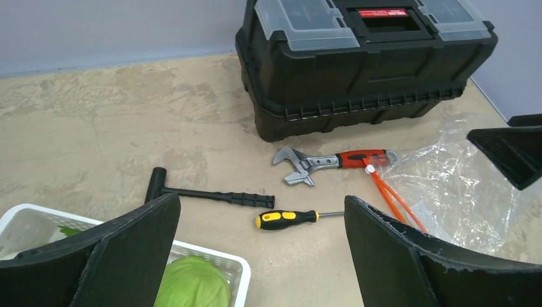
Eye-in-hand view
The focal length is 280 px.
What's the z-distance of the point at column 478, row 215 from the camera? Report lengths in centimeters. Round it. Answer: 53 cm
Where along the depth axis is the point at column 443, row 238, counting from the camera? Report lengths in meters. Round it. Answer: 0.49 m
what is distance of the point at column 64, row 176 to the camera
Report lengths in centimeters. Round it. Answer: 43 cm
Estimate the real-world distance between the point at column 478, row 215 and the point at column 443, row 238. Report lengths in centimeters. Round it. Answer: 10 cm
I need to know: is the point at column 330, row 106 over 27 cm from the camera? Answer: yes
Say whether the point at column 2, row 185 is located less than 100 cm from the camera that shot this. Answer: yes
